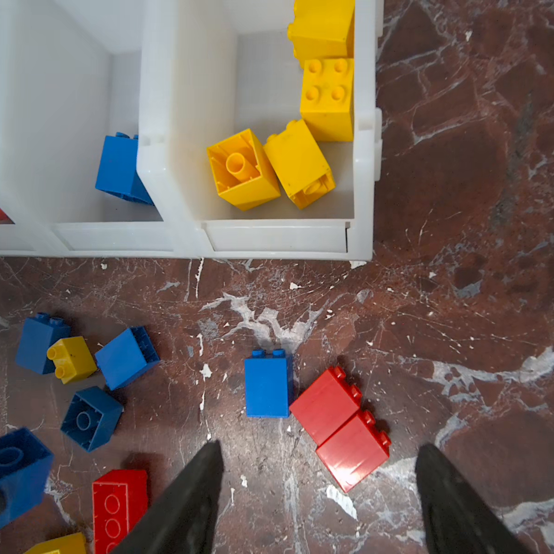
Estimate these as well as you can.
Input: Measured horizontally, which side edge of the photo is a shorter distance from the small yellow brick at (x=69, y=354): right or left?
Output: Left.
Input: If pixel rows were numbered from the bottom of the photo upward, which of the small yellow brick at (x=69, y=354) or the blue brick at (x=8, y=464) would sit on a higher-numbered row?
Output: The small yellow brick.
